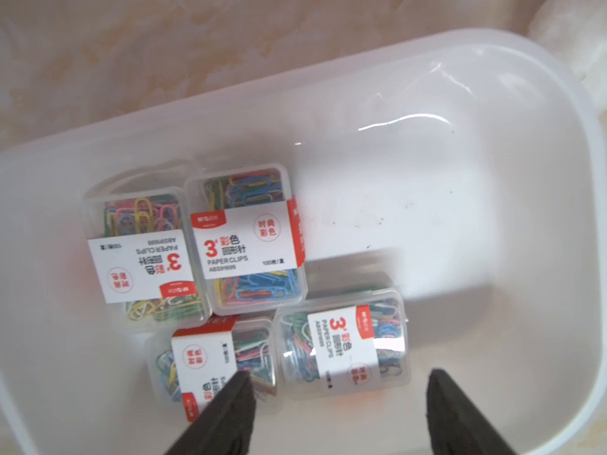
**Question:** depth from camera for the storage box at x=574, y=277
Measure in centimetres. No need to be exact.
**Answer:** 11 cm.

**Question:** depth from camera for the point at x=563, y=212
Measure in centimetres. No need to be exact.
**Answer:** 11 cm.

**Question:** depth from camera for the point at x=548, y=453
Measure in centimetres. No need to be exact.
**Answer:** 11 cm.

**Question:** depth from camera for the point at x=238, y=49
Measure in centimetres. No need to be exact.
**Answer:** 16 cm.

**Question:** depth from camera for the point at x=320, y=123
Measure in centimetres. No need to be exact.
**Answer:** 16 cm.

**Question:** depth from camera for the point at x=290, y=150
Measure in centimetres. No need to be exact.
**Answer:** 16 cm.

